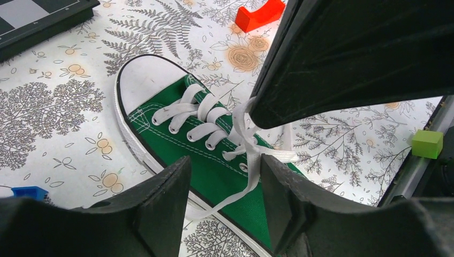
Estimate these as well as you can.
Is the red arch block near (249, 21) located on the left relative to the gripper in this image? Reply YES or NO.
NO

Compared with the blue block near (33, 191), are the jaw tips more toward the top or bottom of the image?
Top

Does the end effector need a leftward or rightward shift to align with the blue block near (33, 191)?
Left

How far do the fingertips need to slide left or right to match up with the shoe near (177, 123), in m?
Left: 0.038 m

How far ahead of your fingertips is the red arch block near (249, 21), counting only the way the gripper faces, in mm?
About 237 mm

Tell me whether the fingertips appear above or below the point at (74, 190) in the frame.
Above

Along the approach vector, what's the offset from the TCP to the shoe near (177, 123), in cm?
About 4.2 cm

